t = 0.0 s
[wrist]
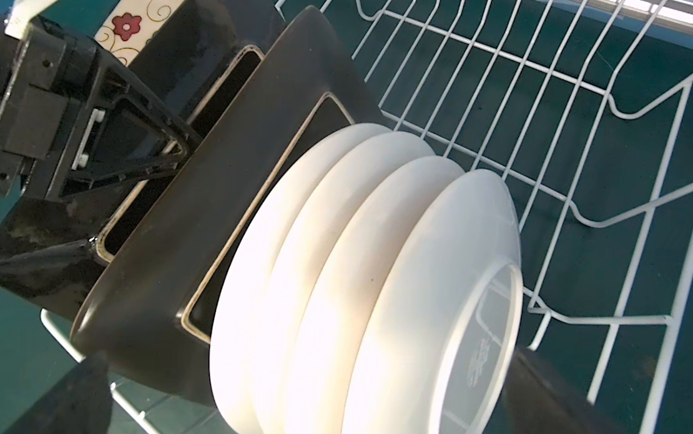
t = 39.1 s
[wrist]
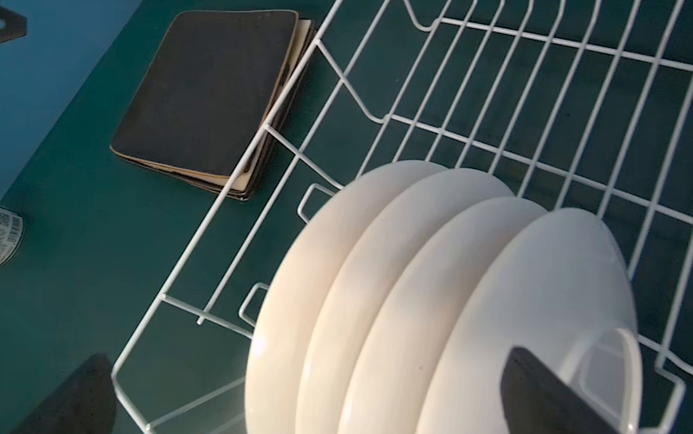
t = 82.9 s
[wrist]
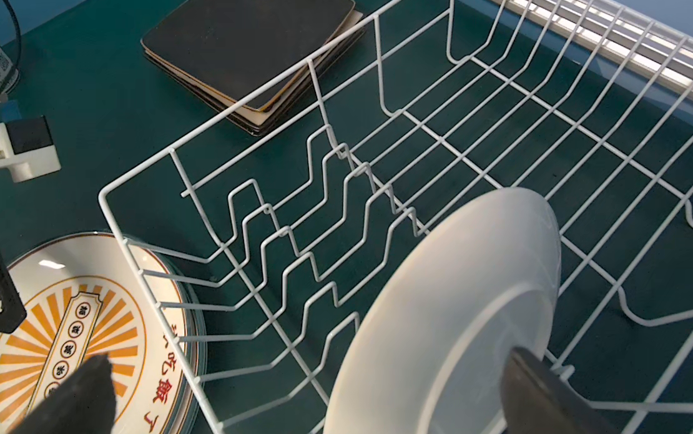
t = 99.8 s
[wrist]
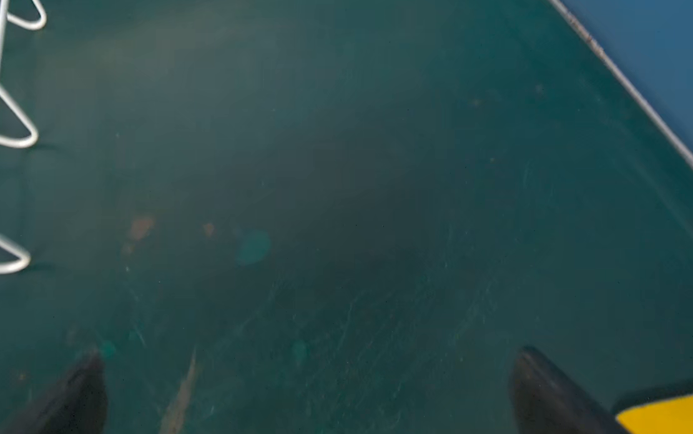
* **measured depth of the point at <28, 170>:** 25 centimetres.
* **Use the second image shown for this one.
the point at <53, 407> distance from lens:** 8 centimetres.
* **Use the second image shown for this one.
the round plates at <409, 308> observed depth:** 19 centimetres.
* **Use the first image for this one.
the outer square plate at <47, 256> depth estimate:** 21 centimetres.
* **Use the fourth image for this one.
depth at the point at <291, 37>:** 28 centimetres.
